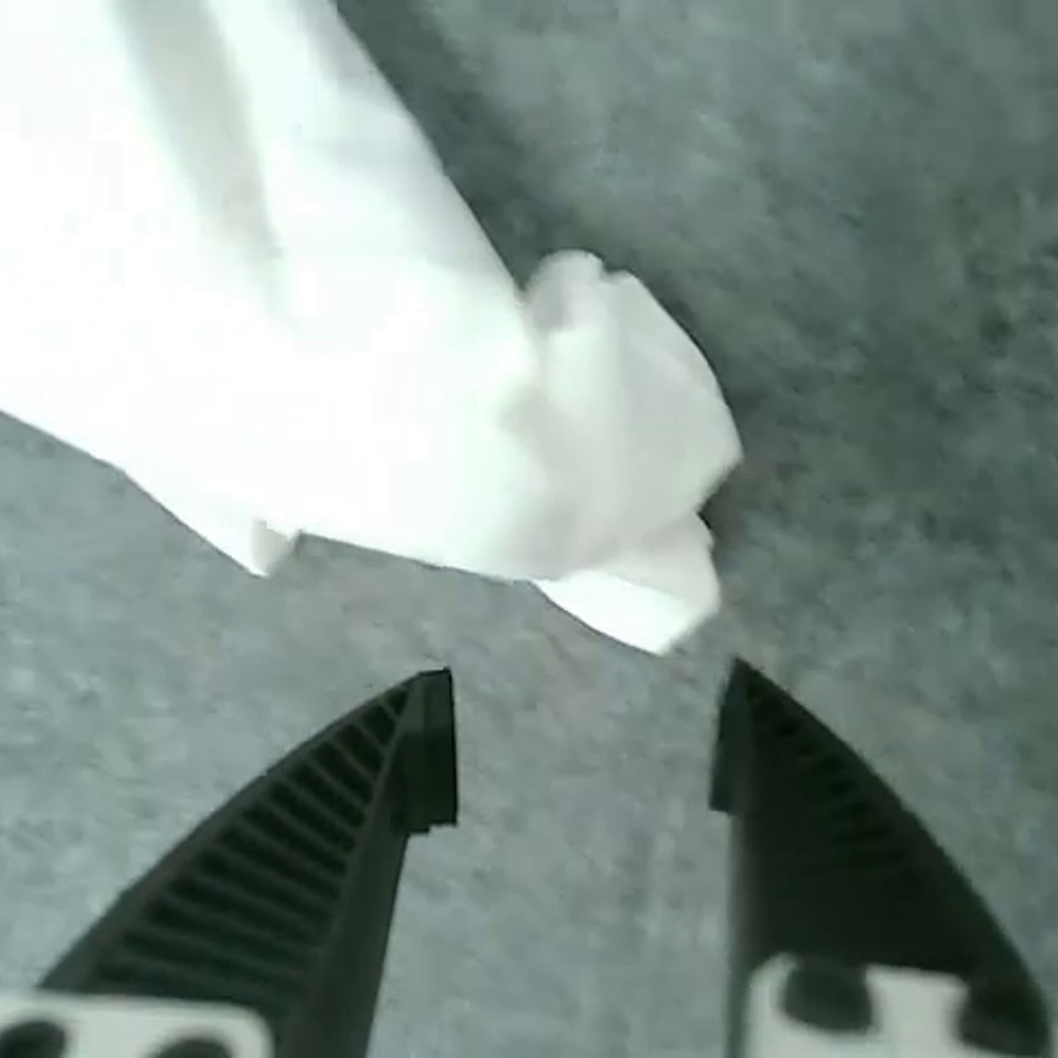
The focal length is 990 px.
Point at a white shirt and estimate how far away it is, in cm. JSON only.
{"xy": [274, 331], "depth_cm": 15.8}
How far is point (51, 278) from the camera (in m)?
0.164
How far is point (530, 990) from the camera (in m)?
0.215
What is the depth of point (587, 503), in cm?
16.2
